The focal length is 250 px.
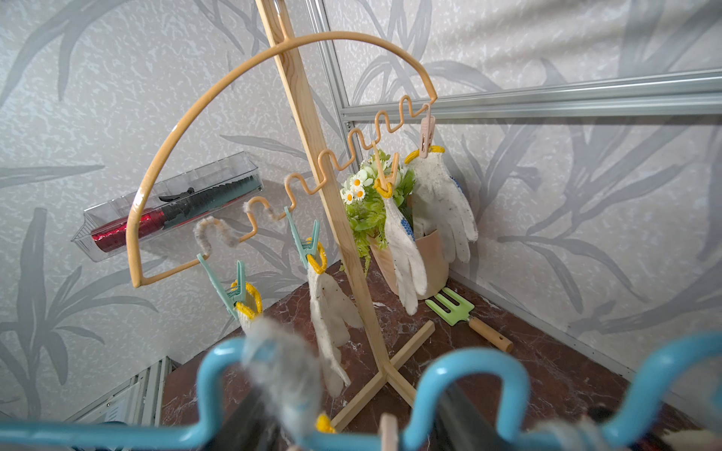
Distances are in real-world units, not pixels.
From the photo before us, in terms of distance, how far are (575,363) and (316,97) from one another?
77.9cm

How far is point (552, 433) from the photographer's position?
0.081 meters

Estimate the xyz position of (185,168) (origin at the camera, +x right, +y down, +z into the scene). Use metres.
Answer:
(-0.398, -0.131, 0.606)

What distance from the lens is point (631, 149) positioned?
0.983ft

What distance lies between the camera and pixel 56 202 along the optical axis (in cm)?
51.2

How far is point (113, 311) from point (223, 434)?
795mm

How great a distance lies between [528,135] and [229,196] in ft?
1.975

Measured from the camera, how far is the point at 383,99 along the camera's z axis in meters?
0.609

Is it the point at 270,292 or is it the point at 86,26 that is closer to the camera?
the point at 86,26

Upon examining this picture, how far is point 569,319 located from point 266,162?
0.747 metres

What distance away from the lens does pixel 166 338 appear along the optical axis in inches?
27.41

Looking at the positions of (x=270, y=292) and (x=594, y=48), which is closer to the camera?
(x=594, y=48)

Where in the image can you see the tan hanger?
(134,241)

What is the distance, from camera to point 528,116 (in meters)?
0.339

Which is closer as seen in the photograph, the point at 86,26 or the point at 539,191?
the point at 539,191

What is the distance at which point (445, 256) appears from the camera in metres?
0.532

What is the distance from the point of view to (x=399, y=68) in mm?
529

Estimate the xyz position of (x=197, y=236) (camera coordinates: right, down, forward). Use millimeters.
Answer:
(-137, 8, 226)
